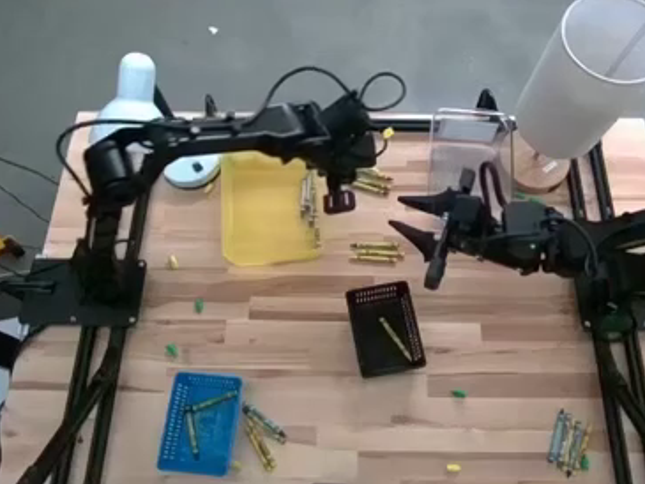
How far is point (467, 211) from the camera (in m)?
0.744
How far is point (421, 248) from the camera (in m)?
0.829
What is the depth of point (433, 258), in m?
0.775
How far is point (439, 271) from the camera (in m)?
0.768
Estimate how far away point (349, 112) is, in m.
0.860
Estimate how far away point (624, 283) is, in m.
0.887
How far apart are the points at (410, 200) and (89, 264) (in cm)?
51.1
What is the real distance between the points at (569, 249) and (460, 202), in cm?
16.6
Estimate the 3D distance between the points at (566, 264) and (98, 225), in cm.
65.4
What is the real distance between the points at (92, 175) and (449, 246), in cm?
49.1
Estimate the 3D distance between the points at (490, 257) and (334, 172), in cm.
31.2
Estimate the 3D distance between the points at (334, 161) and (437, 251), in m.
0.240
